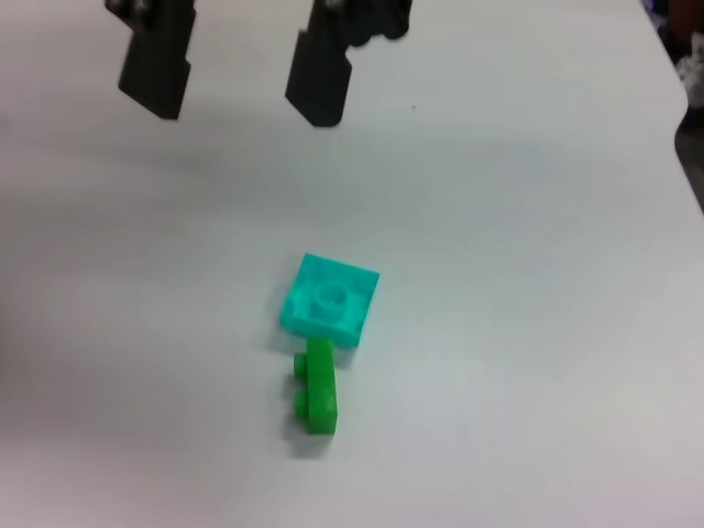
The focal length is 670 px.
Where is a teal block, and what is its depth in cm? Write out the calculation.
Pixel: (331, 294)
Edge pixels: (290, 289), (366, 312)
Size in pixels = sqrt((366 - 290)^2 + (312 - 289)^2) = 79 px
Physical size: about 3.0 cm
Distance = focal length * physical size / size in pixels = 670 * 3.0 / 79 = 25.4 cm
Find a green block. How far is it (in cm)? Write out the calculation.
Pixel: (314, 367)
Edge pixels: (314, 338), (316, 433)
Size in pixels = sqrt((316 - 314)^2 + (433 - 338)^2) = 95 px
Physical size: about 3.3 cm
Distance = focal length * physical size / size in pixels = 670 * 3.3 / 95 = 23.3 cm
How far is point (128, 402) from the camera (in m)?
0.231
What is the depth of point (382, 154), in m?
0.328
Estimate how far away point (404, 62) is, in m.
0.380
